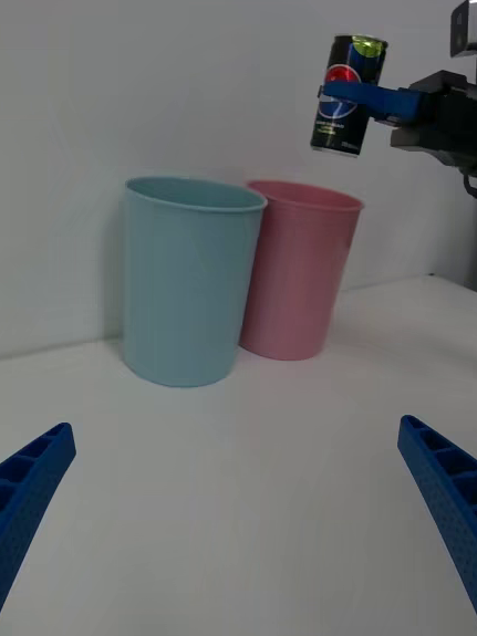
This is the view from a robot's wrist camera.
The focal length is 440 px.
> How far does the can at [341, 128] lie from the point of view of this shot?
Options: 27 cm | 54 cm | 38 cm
38 cm
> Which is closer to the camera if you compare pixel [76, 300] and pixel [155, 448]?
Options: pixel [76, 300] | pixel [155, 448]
pixel [155, 448]
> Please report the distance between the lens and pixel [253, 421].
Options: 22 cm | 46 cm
46 cm
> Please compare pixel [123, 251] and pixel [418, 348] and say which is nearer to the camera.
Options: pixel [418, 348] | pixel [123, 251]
pixel [123, 251]
